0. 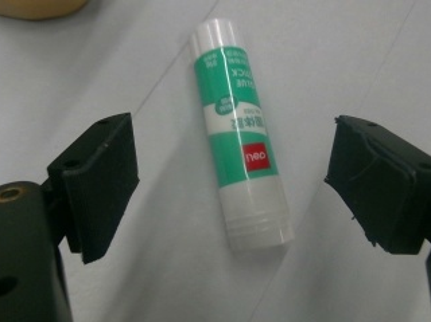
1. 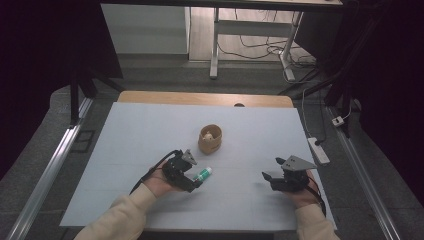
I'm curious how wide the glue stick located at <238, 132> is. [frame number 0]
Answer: roughly 2.3 cm
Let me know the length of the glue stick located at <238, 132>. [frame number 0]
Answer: roughly 9.5 cm
